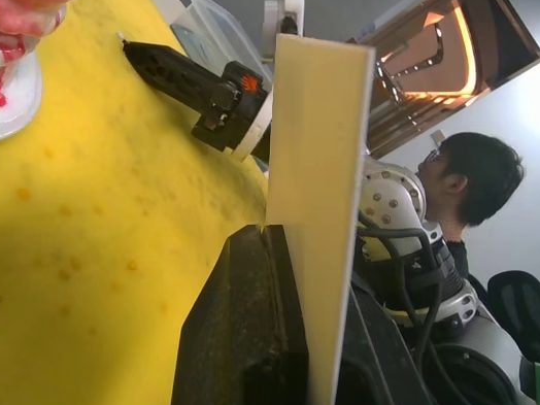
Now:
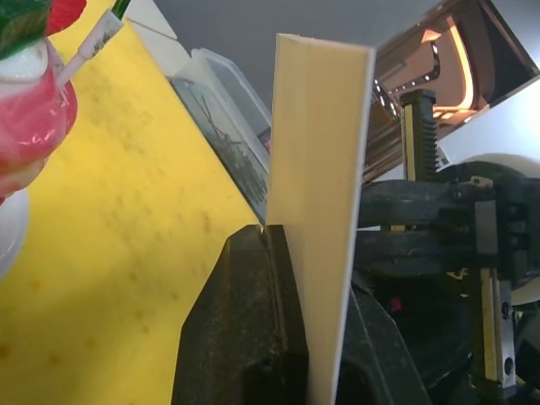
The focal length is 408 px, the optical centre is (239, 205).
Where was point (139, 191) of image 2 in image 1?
[141, 106]
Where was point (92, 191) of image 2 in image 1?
[97, 95]
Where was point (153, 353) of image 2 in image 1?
[152, 232]
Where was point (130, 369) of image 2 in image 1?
[131, 237]
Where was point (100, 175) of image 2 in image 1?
[105, 85]
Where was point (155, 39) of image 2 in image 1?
out of view
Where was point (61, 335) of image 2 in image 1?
[71, 194]
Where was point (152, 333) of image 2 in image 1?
[151, 216]
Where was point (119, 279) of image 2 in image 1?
[122, 169]
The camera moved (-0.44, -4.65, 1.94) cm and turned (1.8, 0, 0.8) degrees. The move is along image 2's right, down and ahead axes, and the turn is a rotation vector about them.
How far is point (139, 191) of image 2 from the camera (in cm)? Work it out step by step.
Same point in image 1: (141, 106)
Lens distortion: small
With the camera's turn undone = (141, 106) rotated by (-1.8, 0, -0.8) degrees = (140, 121)
Disparity in y = 121 - 191 = -70 px
Pixels from centre = 121 - 205 = -84 px
Depth = (focal length · move down - pixels from centre · move ahead) / disparity = (408 · (-4.65) - (-84) · 1.94) / (-70) = (-1897.2 - (-162.96)) / (-70) = -1734.24 / (-70) = 24.8 cm
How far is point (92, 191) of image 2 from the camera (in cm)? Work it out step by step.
Same point in image 1: (97, 95)
Lens distortion: small
With the camera's turn undone = (97, 95) rotated by (-1.8, 0, -0.8) degrees = (97, 111)
Disparity in y = 111 - 191 = -80 px
Pixels from centre = 111 - 205 = -94 px
Depth = (focal length · move down - pixels from centre · move ahead) / disparity = (408 · (-4.65) - (-94) · 1.94) / (-80) = (-1897.2 - (-182.36)) / (-80) = -1714.84 / (-80) = 21.4 cm
